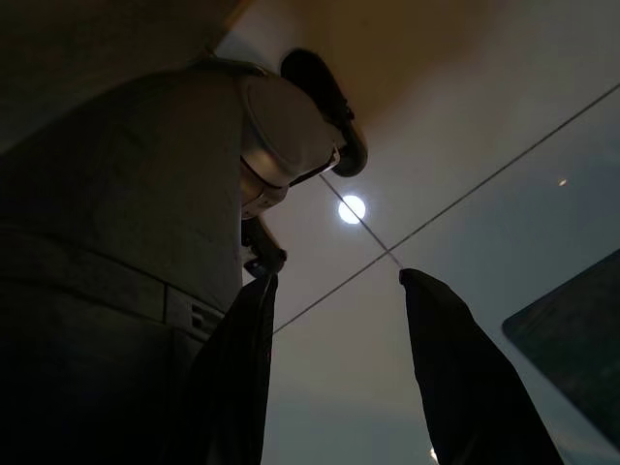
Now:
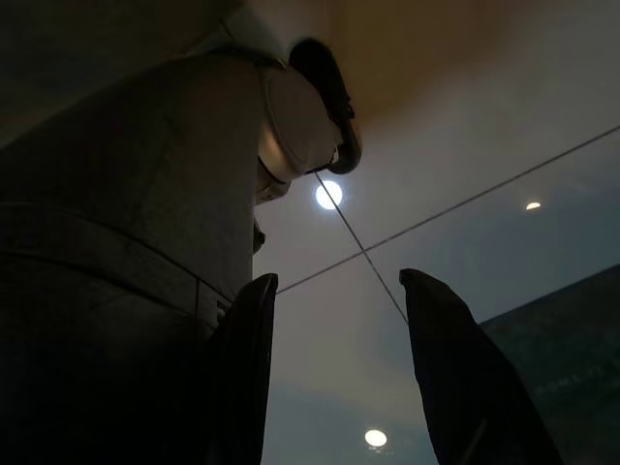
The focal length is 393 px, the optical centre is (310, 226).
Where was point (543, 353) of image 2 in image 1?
[601, 332]
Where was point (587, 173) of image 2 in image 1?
[608, 132]
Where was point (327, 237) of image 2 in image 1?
[349, 243]
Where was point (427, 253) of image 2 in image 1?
[453, 243]
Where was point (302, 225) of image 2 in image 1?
[322, 234]
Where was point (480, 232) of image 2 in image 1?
[505, 212]
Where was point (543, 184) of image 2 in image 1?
[562, 151]
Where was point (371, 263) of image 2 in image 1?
[398, 262]
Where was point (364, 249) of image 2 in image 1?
[388, 249]
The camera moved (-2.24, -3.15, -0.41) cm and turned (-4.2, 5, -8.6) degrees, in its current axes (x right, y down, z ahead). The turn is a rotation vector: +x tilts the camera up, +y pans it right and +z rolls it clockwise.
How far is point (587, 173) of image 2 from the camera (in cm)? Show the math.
In image 1: (608, 132)
Lens distortion: small
With the camera's turn undone = (608, 132) rotated by (4.2, -5, 8.6) degrees = (573, 149)
Parallax in y = 149 - 173 = -24 px
Pixels from centre = 149 - 226 = -77 px
Depth = (focal length * move down - pixels from centre * move ahead) / parallax = (393 * (-3.15) - (-77) * (-0.41)) / (-24) = (-1237.95 - 31.57) / (-24) = -1269.52 / (-24) = 52.9 cm
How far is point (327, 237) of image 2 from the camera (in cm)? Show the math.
In image 1: (349, 243)
Lens distortion: small
With the camera's turn undone = (349, 243) rotated by (4.2, -5, 8.6) degrees = (314, 217)
Parallax in y = 217 - 237 = -20 px
Pixels from centre = 217 - 226 = -9 px
Depth = (focal length * move down - pixels from centre * move ahead) / parallax = (393 * (-3.15) - (-9) * (-0.41)) / (-20) = (-1237.95 - 3.69) / (-20) = -1241.64 / (-20) = 62.1 cm
